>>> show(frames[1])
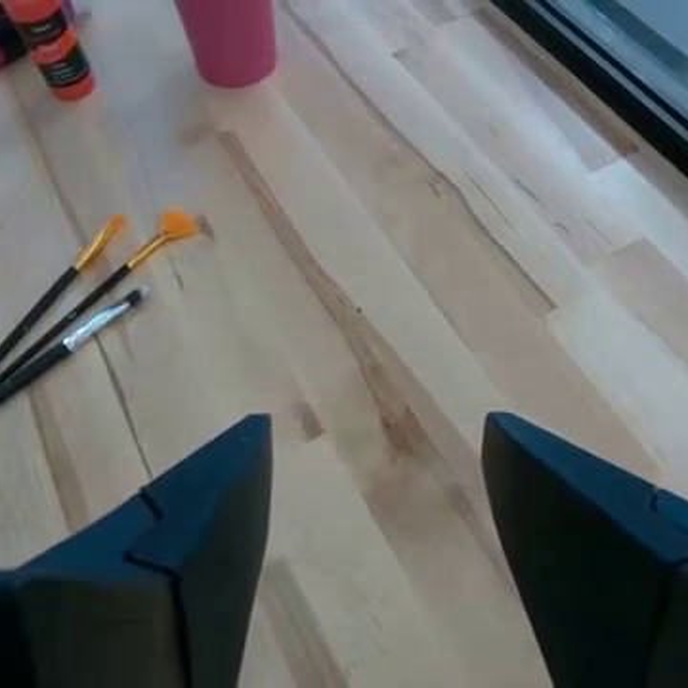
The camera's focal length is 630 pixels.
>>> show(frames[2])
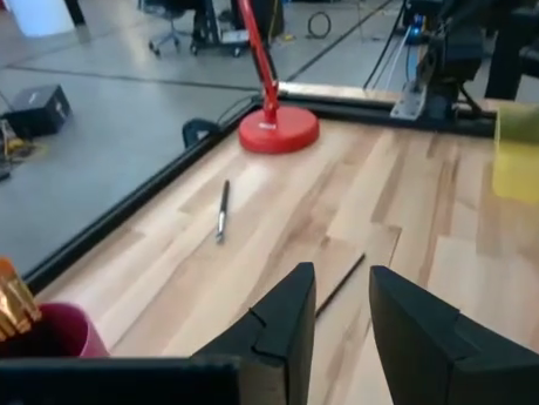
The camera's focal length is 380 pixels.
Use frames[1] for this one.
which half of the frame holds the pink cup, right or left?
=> Left.
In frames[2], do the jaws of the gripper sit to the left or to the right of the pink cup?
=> Right.
